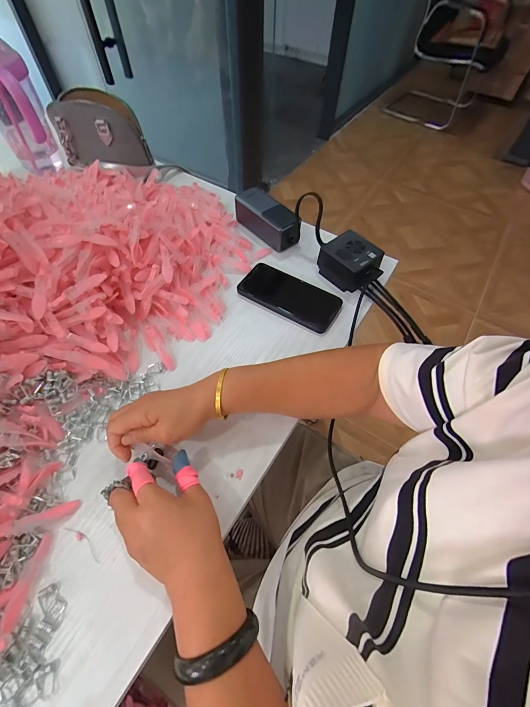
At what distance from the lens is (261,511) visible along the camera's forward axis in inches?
20.59

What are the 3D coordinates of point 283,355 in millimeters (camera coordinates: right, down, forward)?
(27, 3, 456)

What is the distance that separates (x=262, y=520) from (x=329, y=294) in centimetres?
39.3

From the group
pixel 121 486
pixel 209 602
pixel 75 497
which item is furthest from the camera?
pixel 75 497

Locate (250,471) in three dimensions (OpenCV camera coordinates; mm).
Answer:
(-16, 136, 358)

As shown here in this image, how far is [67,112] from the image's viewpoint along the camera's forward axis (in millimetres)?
566

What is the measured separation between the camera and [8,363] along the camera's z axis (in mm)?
367

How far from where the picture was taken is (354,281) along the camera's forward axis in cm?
50.6

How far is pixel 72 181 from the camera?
56.1 cm

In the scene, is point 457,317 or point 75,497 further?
point 457,317

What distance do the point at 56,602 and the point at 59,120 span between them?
29.58 inches

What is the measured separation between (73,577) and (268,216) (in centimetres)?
54.7

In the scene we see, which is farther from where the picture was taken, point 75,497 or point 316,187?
point 316,187

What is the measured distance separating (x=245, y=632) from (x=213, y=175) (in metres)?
2.609

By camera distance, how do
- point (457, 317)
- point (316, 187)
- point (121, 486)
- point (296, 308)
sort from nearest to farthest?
point (121, 486) → point (296, 308) → point (457, 317) → point (316, 187)

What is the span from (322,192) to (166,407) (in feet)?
7.670

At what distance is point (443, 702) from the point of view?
15.3cm

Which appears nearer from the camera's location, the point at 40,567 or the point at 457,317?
the point at 40,567

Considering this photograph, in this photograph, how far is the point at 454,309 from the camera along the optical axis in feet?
5.356

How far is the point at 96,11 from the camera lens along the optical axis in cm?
140.2

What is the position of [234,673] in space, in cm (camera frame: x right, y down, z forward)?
(-2.3, 24.4, 23.7)

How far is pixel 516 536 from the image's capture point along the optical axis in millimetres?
195

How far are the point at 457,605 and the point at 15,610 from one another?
0.374 meters
